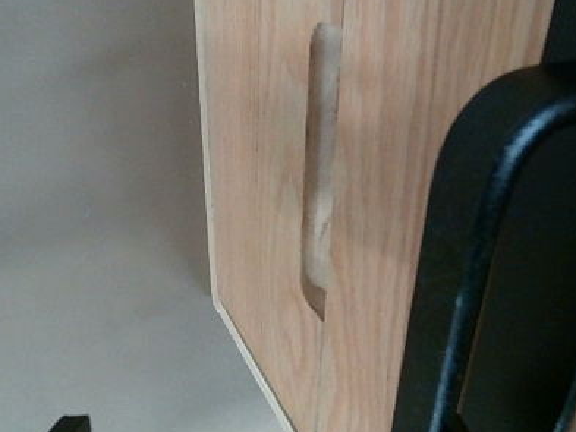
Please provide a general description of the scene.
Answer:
A light wooden panel with visible grain and a long, rounded slot stands beside a plain grey surface. A black object with a rounded corner and a glossy edge occupies the right side of the view. A small dark shape is also visible at the lower left edge.
Camera-to-spot at pixel 408,18 range? Reply in plain English.
Answer:
Depth: 16.1 cm.
Between the spot at pixel 506,306 and the spot at pixel 9,98, how much farther out is the latter? Reply in plain English.
Answer:
Looks like 16.4 cm.
Is the gap between the camera and the point at 529,145 smaller than 15 cm? Reply YES or NO.
Answer:
YES
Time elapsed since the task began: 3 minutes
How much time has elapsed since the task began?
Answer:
Three minutes have elapsed since the task began.
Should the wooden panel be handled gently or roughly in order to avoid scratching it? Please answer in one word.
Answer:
Gently.
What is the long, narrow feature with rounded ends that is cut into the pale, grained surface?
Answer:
A recessed slot.
